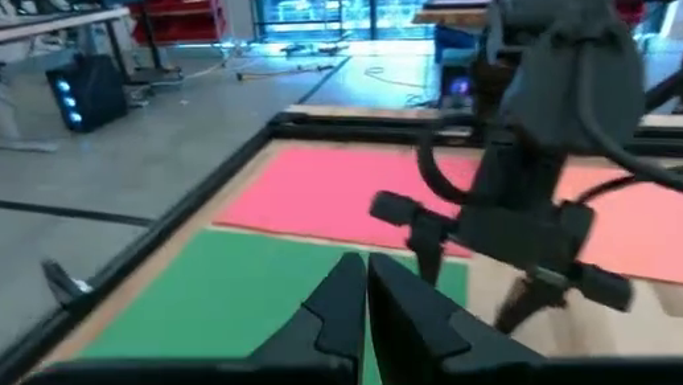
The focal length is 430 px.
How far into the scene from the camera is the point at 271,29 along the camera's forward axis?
4.841m

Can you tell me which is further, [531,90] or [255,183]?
[255,183]

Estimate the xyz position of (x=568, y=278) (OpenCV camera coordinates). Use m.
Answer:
(0.151, 0.057, 0.286)

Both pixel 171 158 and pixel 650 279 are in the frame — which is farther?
pixel 171 158

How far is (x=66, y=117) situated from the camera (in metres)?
3.196

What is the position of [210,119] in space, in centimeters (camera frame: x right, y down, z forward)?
(-102.4, -56.7, 332.9)

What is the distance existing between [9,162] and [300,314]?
3552 millimetres

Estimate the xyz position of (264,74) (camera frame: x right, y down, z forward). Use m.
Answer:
(-0.787, -1.201, 4.383)

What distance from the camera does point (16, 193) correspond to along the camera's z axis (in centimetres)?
239.4

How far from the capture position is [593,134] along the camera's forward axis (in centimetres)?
22.6

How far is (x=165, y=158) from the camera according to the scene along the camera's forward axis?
107.62 inches

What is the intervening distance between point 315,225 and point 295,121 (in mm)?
328

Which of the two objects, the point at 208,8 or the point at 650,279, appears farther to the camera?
the point at 208,8

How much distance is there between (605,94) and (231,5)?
16.864ft

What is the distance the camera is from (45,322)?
37.1 cm

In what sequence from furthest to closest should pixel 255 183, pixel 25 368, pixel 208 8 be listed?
pixel 208 8 → pixel 255 183 → pixel 25 368

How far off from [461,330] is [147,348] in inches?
15.10

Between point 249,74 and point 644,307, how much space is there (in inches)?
173.48

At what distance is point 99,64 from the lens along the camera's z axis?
3270 millimetres

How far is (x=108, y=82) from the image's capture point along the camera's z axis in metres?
3.358

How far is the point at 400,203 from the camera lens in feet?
1.081

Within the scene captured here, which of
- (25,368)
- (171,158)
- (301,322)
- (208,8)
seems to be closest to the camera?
(301,322)

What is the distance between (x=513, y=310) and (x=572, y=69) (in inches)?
6.65
